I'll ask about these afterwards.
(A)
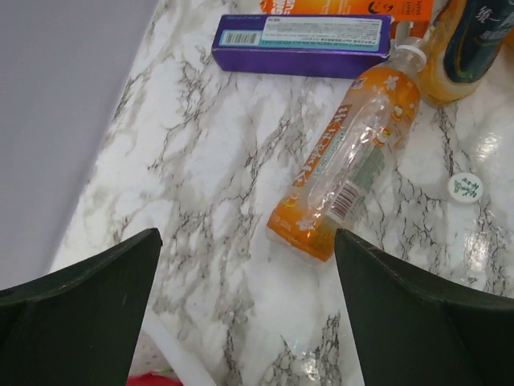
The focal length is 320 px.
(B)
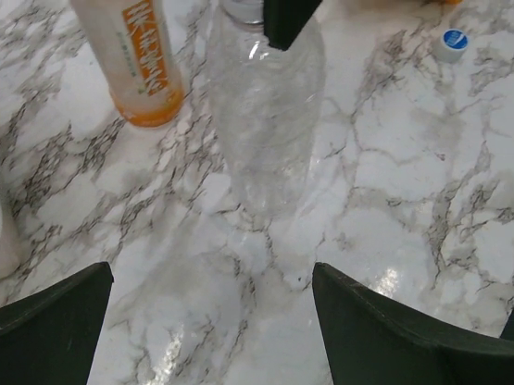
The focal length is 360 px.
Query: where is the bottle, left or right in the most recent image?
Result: left
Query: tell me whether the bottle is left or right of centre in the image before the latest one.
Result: right
